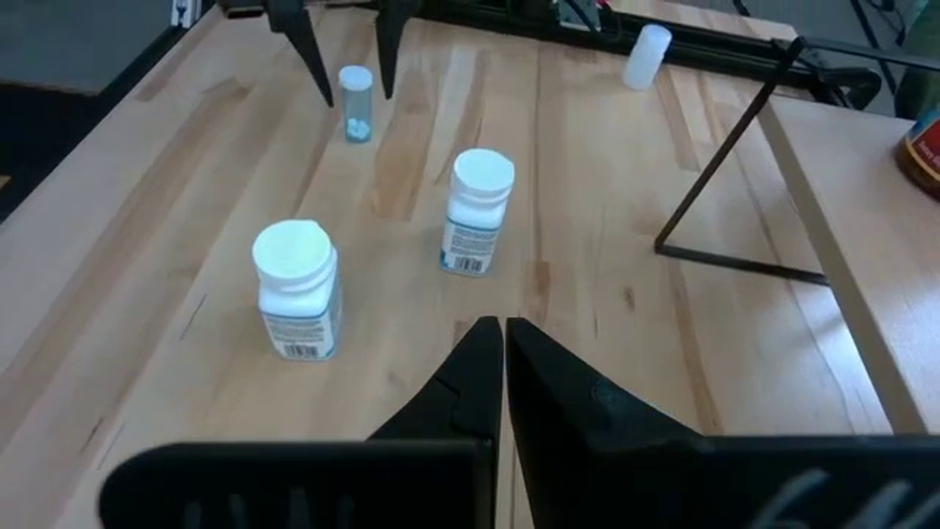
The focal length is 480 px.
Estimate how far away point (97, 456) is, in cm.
25.0
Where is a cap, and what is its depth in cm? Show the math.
Pixel: (485, 169)
Edges: (454, 173), (513, 173)
Span in pixels = 513 - 454 = 59 px
Physical span ~ 3.8 cm
Depth = focal length * physical span / span in pixels = 480 * 3.8 / 59 = 30.9 cm
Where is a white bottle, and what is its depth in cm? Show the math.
Pixel: (295, 256)
Edges: (259, 294), (339, 286)
Span in pixels = sqrt((339 - 259)**2 + (294 - 286)**2) = 80 px
Physical span ~ 4.1 cm
Depth = focal length * physical span / span in pixels = 480 * 4.1 / 80 = 24.6 cm
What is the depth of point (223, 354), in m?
0.293
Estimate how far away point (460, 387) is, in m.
0.071
